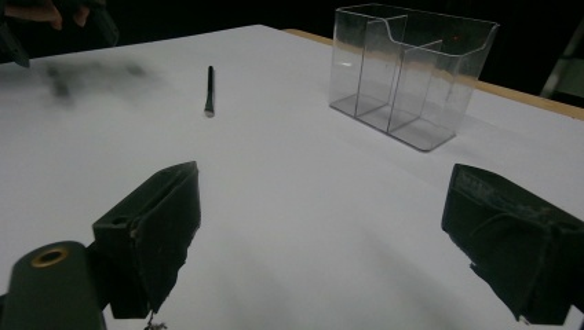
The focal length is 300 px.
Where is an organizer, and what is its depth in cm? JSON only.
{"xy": [411, 52], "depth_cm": 23.9}
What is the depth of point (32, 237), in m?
0.191
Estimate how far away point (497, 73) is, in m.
1.493
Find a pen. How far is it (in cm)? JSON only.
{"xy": [210, 107], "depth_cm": 33.0}
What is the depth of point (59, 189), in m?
0.228
